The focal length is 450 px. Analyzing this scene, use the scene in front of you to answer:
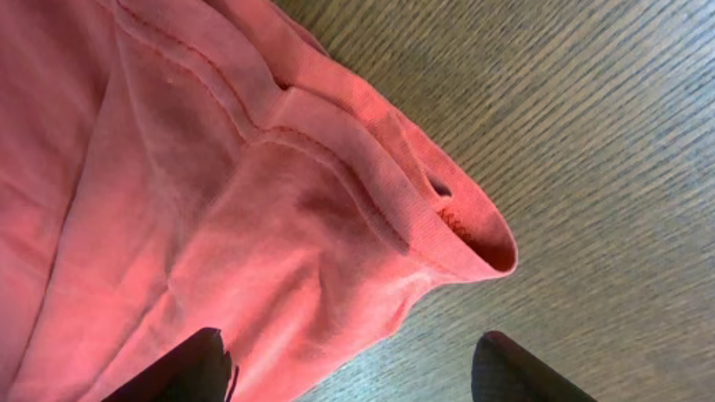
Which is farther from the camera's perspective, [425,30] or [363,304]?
[363,304]

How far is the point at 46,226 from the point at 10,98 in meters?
0.058

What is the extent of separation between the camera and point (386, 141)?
126 millimetres

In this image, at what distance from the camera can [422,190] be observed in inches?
5.02

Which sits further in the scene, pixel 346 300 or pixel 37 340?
pixel 37 340

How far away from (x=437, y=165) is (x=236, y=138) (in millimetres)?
62

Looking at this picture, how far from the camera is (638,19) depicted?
0.330 feet

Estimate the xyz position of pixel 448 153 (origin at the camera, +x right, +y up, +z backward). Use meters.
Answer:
(0.026, 0.014, -0.128)

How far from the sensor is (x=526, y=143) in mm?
122

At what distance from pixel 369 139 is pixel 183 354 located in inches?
2.87

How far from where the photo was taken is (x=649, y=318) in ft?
0.468

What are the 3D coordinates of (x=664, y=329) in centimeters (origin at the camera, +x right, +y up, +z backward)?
(9.7, -4.1, -14.4)

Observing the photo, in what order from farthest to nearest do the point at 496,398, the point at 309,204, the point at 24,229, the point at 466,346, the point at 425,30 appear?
1. the point at 24,229
2. the point at 466,346
3. the point at 309,204
4. the point at 425,30
5. the point at 496,398

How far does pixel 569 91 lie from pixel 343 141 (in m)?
0.060

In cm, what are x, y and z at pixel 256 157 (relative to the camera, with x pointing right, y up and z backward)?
(-3.1, 1.3, -13.8)

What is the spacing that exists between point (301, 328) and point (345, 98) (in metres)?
0.092

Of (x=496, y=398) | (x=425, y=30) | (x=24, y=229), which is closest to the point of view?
(x=496, y=398)

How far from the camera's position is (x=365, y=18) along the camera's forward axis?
0.114 metres

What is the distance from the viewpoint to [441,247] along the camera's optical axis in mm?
132

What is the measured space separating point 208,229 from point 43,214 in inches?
3.34

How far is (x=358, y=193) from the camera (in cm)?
13.4

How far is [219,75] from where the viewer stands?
12.8 centimetres
